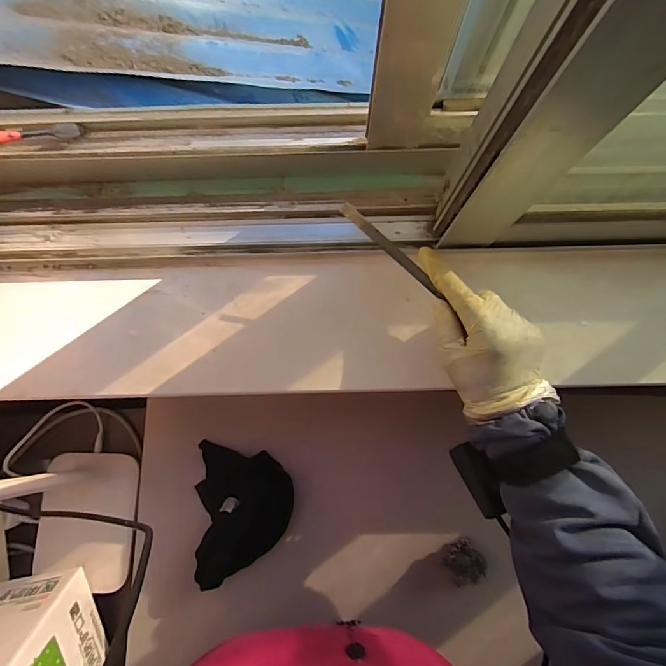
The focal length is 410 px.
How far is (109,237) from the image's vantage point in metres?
0.433

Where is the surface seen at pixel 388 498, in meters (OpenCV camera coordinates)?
(0.087, 0.259, 0.639)

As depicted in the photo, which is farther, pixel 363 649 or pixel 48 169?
pixel 48 169

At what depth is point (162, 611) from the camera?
48.3 cm

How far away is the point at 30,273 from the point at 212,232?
187 mm

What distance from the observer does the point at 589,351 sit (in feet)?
1.318

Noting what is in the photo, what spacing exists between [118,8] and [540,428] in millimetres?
701

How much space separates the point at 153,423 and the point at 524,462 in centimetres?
42.4

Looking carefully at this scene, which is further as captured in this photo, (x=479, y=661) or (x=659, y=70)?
(x=479, y=661)

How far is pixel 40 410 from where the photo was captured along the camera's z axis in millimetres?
495

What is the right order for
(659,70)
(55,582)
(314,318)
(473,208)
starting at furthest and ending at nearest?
(55,582)
(314,318)
(473,208)
(659,70)

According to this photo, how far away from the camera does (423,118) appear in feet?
1.163

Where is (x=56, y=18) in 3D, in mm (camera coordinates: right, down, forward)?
(-330, -375, 488)

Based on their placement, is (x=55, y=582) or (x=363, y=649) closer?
(x=363, y=649)

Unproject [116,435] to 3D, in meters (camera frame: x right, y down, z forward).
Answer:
(-0.292, 0.139, 0.552)

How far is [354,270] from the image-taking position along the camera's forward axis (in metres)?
0.405

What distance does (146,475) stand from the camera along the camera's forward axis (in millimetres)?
513

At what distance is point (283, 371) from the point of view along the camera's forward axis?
15.80 inches

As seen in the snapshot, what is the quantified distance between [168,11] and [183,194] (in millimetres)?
323

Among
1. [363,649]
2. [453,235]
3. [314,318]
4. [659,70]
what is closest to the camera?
[659,70]

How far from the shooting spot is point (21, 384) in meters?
0.395

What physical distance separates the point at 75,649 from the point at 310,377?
404mm

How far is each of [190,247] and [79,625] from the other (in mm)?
443
